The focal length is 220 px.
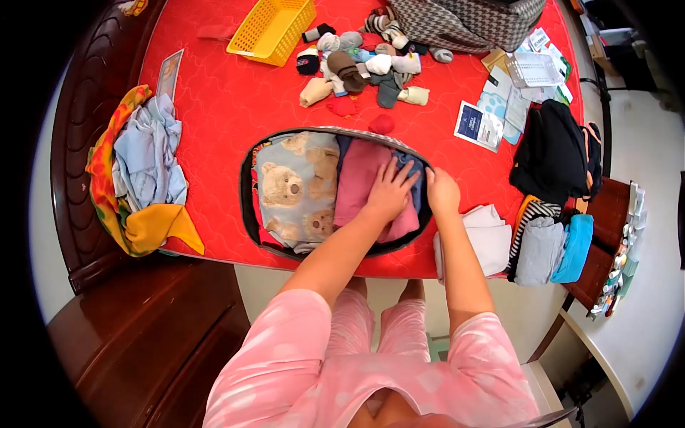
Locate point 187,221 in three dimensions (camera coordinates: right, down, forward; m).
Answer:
(-0.748, 0.004, 0.718)

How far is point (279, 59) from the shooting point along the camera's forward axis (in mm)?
480

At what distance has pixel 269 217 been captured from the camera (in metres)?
0.56

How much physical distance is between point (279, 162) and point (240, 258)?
500 mm

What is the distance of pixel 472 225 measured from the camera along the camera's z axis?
62.4 centimetres

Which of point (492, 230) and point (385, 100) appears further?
point (492, 230)

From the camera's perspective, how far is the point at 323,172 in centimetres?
53.1

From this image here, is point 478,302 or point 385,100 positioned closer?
point 478,302

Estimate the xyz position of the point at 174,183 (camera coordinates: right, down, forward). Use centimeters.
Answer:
(-76.4, -15.4, 63.2)

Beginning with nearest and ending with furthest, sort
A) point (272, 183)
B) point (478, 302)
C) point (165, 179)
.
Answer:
1. point (478, 302)
2. point (272, 183)
3. point (165, 179)

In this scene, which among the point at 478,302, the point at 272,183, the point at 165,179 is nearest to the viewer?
the point at 478,302

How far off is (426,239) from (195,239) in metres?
0.93

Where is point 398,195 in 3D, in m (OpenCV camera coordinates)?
(0.083, -0.060, 0.506)

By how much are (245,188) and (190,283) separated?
2.284 feet

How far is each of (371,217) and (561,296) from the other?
6.196 ft

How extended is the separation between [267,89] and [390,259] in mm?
698

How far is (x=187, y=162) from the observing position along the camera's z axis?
634 millimetres

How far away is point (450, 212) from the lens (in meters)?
0.44

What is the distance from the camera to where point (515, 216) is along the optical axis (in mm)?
654

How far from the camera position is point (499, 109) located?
54.0 centimetres

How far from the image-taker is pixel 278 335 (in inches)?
8.62

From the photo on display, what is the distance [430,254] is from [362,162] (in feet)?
1.25

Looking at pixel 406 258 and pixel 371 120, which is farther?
pixel 406 258
